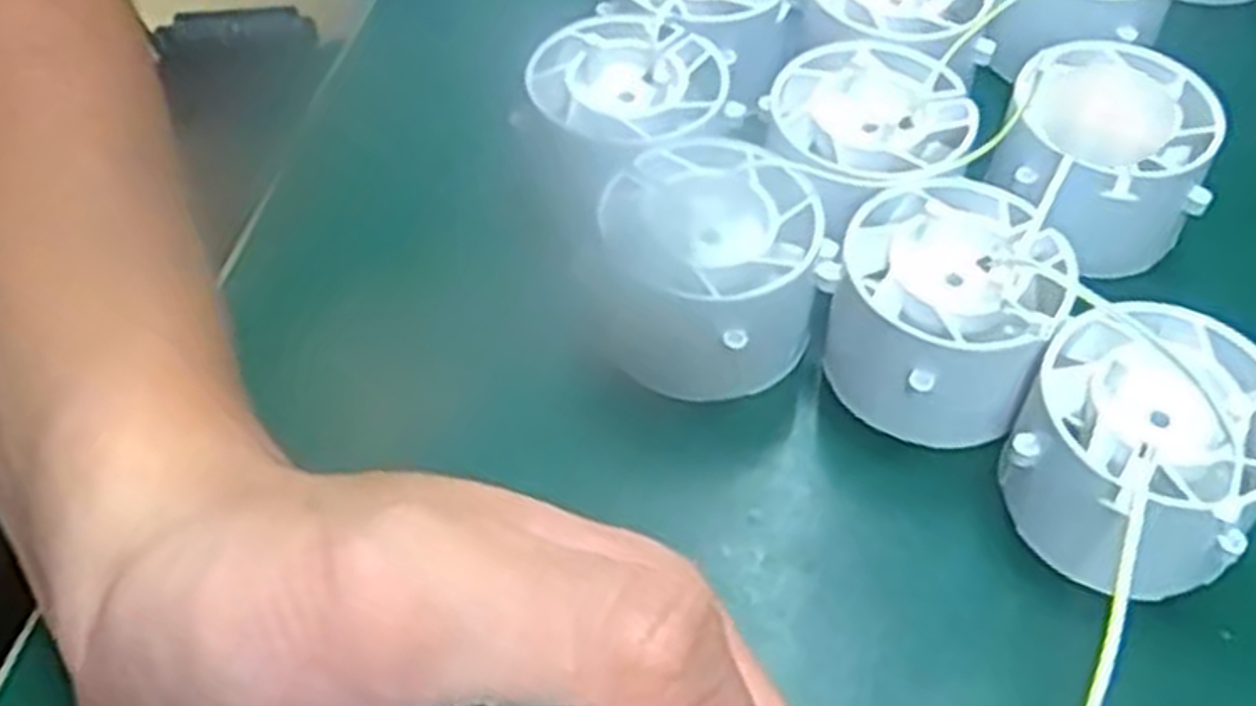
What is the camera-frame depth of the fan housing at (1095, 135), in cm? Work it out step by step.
Edges: (987, 159), (1214, 159)
Real size parallel to the image plane ≈ 5.7 cm
Size in pixels = 1214 − 987 = 227 px
Focal length ≈ 1220 px
Depth = focal length × real size / size in pixels = 1220 × 5.7 / 227 = 30.6 cm
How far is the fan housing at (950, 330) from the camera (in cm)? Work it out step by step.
Edges: (1005, 190), (879, 433)
Real size parallel to the image plane ≈ 6.1 cm
Size in pixels = √((1005 − 879)² + (433 − 190)²) = 274 px
Depth = focal length × real size / size in pixels = 1220 × 6.1 / 274 = 27.2 cm
